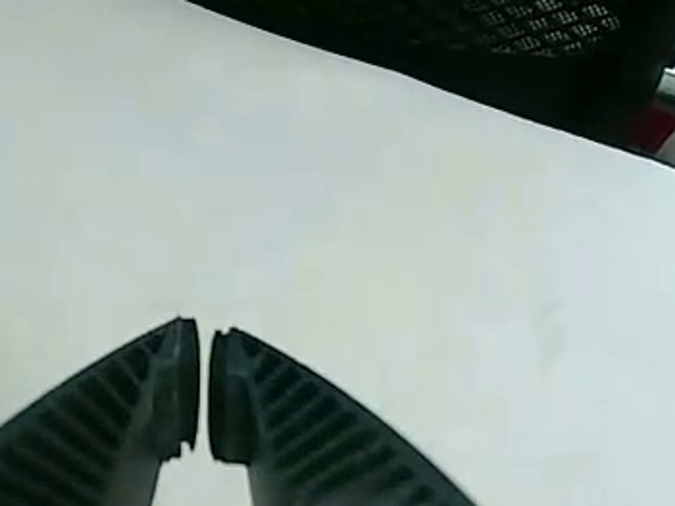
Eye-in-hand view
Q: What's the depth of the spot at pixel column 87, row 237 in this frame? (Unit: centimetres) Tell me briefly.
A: That's 32.6 cm.
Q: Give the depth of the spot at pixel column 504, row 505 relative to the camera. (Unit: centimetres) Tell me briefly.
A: It's about 29.9 cm away.
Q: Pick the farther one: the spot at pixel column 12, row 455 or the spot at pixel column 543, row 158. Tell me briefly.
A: The spot at pixel column 543, row 158 is farther.
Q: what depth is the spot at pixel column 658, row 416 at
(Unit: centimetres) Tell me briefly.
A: The camera is 33.2 cm from the spot at pixel column 658, row 416.
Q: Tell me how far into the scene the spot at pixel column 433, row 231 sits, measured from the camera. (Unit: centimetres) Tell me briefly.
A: It's about 36.3 cm away.
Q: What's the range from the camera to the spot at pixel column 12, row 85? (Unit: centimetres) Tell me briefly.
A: Looks like 36.6 cm.
